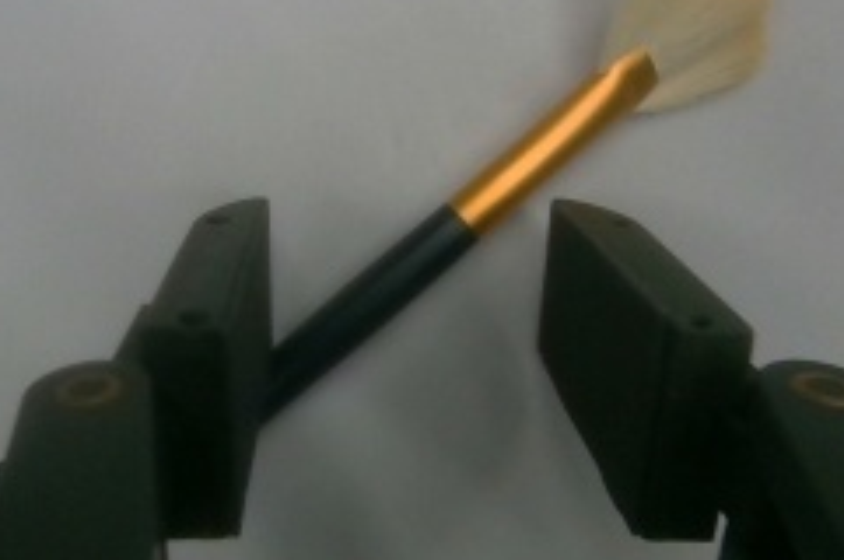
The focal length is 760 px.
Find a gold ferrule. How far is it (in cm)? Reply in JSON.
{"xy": [604, 99], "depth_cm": 11.4}
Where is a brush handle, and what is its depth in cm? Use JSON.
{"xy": [429, 250], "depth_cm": 11.3}
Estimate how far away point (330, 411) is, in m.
0.12
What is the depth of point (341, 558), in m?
0.12
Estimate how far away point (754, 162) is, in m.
0.12
